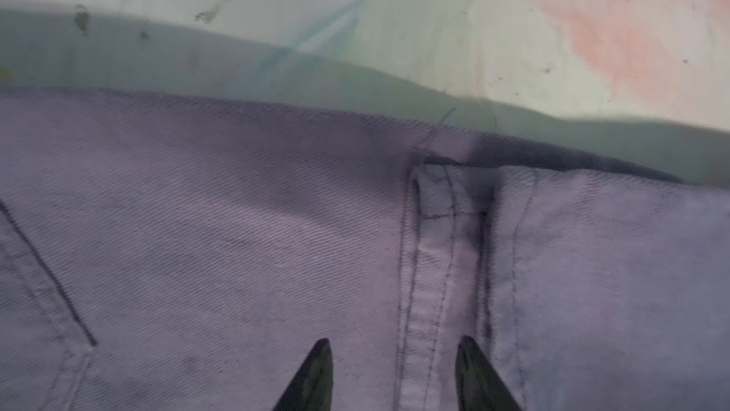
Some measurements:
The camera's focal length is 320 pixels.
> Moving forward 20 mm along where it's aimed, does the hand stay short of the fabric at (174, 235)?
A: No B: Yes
B
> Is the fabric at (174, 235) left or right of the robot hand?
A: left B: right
A
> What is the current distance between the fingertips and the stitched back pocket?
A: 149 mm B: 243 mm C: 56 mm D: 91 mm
A
